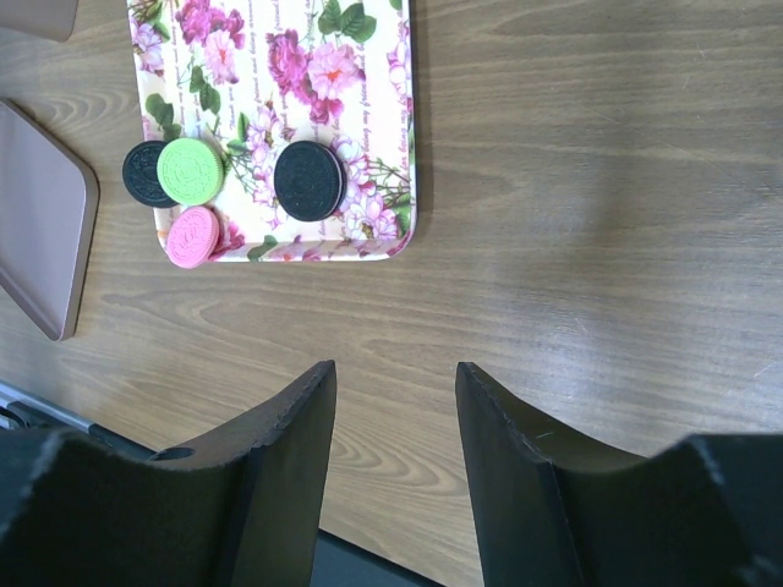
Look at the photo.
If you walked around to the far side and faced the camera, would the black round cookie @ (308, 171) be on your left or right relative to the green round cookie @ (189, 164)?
left
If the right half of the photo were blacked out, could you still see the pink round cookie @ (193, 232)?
yes
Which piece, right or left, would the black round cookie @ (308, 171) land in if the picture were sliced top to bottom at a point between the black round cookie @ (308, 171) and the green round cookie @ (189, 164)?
right
